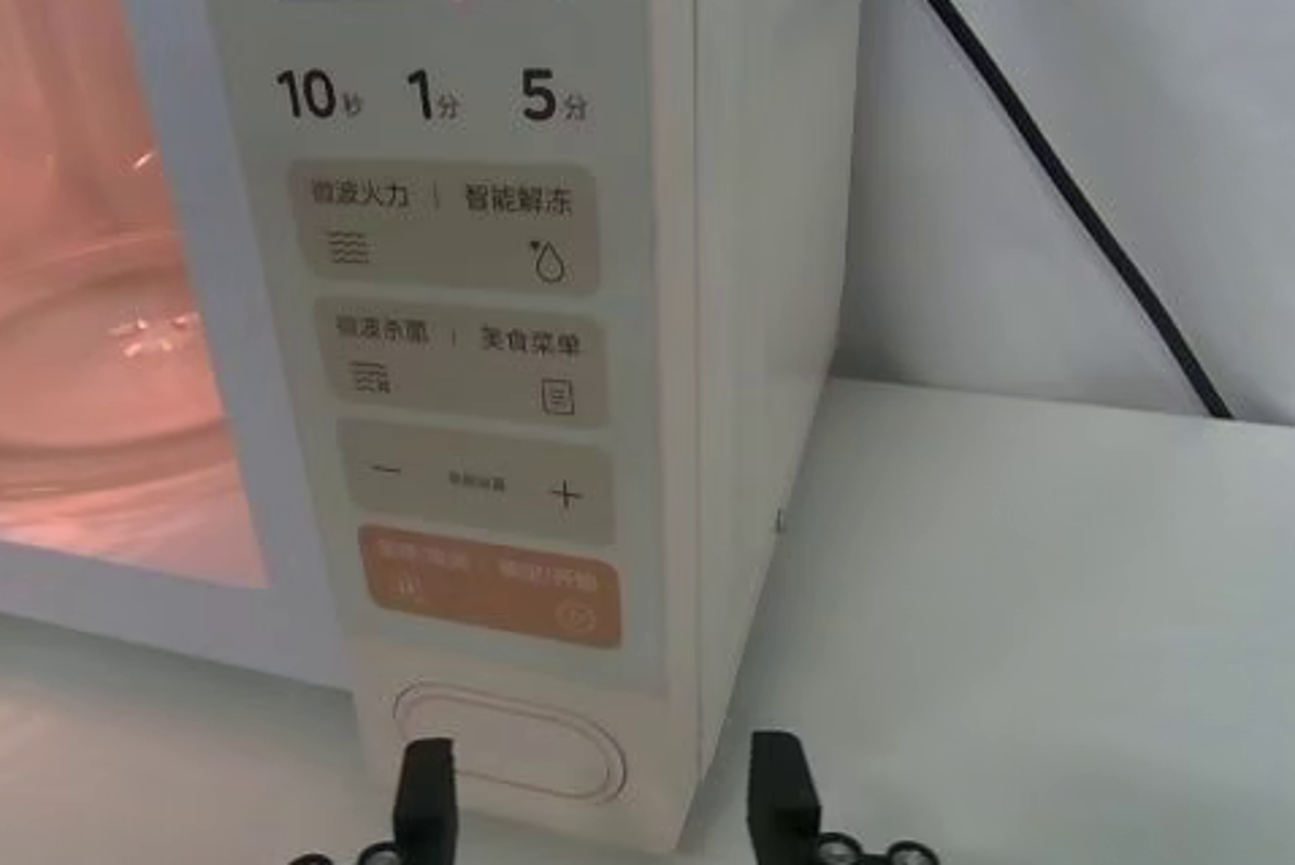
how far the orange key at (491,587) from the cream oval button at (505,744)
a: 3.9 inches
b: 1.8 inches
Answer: b
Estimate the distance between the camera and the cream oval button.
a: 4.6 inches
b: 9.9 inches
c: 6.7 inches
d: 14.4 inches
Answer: b
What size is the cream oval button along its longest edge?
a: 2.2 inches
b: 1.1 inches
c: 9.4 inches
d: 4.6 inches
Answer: a
